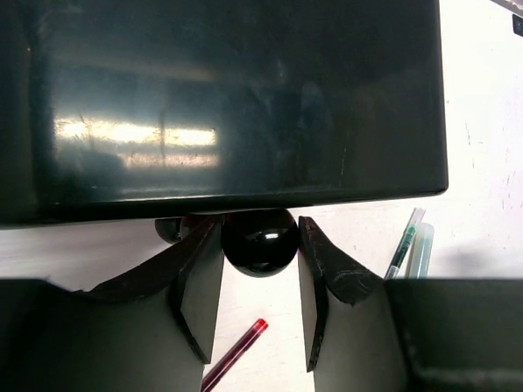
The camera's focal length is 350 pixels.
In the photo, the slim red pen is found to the left of the gripper.
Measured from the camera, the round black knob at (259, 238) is 13 centimetres away.
